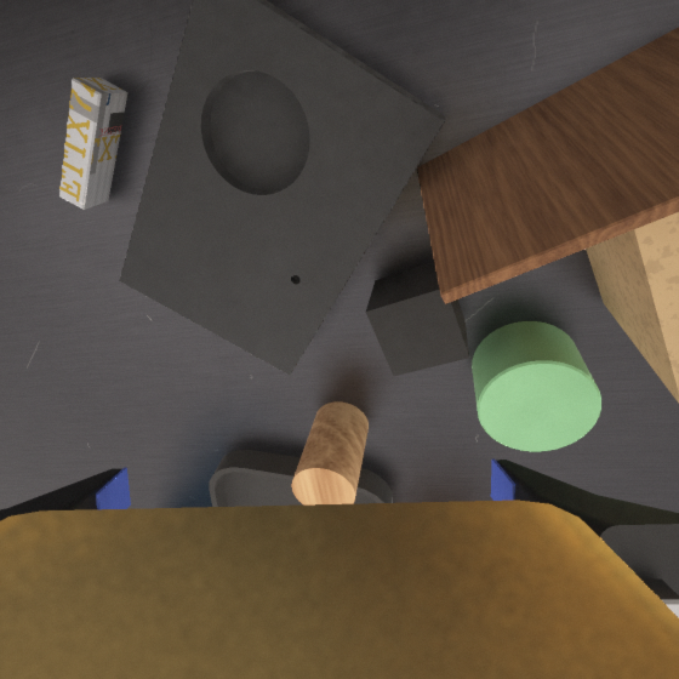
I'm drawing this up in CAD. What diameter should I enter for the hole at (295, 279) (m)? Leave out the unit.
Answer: 0.004
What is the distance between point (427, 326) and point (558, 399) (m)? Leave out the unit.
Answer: 0.065
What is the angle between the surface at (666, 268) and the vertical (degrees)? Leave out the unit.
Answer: 90
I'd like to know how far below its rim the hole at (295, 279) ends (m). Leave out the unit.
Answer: 0.004
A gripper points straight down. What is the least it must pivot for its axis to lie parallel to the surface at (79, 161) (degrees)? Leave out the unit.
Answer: 90
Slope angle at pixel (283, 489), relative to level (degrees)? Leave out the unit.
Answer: 0
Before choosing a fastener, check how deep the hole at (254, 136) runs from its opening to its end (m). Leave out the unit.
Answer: 0.008
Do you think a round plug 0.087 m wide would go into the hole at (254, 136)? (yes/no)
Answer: no
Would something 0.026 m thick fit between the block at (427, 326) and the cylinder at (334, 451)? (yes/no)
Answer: yes
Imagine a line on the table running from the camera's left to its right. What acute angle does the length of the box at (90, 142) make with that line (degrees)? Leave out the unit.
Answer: 63
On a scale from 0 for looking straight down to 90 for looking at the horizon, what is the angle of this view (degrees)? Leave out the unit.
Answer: 32
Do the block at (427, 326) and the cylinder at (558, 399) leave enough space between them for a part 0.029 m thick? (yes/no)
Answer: no
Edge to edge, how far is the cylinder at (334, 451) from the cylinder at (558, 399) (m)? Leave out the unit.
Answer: 0.067
